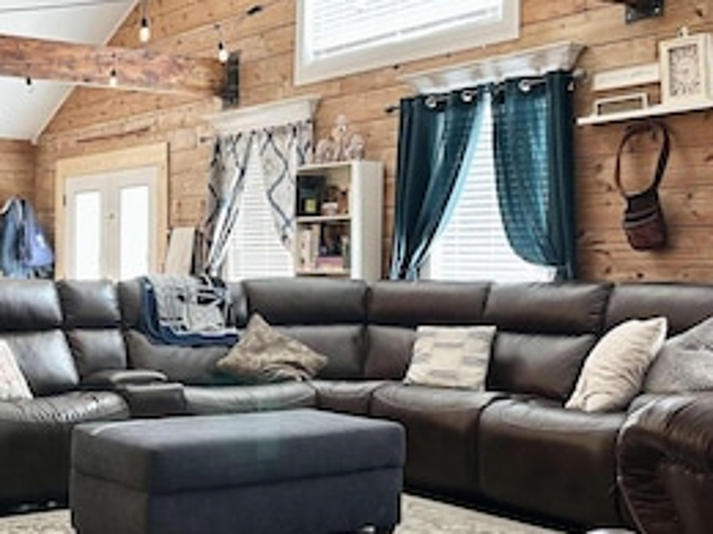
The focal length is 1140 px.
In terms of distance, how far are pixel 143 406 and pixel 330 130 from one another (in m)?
3.19

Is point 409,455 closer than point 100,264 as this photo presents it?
Yes

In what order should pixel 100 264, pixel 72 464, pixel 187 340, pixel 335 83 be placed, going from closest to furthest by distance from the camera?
pixel 72 464, pixel 187 340, pixel 335 83, pixel 100 264

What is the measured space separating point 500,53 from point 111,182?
4.41 m

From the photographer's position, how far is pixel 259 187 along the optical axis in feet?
27.8

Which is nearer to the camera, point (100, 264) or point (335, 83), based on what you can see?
point (335, 83)

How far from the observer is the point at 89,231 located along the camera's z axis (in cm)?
1027

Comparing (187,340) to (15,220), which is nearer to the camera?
(187,340)

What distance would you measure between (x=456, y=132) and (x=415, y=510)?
8.43 ft

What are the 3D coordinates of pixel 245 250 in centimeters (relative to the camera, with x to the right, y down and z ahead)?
(-85, -12, 860)

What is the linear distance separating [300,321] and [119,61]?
2897 millimetres

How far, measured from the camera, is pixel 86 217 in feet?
33.8

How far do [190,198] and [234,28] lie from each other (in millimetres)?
1387

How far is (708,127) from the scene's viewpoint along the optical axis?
571 centimetres

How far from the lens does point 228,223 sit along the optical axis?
8648 mm

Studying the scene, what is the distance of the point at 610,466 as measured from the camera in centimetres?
463

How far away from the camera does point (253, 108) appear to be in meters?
8.37

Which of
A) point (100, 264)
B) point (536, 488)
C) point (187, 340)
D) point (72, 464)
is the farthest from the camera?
point (100, 264)

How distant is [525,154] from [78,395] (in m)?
2.80

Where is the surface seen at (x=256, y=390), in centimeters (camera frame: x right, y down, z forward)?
(-51, 63, 573)

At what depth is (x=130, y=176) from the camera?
32.0 ft

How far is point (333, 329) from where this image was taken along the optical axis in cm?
656

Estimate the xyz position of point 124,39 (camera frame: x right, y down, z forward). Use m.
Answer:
(-2.01, -1.97, 9.76)
